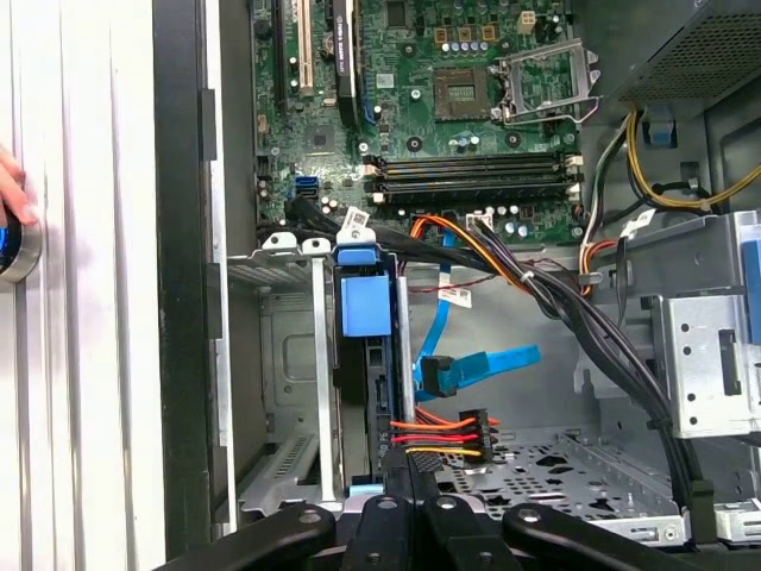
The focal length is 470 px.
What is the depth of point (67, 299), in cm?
36.9
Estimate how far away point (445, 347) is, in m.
0.366
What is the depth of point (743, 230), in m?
0.207
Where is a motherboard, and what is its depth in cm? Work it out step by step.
Location: (402, 110)
Edges: (256, 122), (578, 122)
Size in the image = 578 - 256 = 322 px
Physical size ≈ 24.3 cm
Depth = focal length · physical size / size in the image = 470 · 24.3 / 322 = 35.5 cm
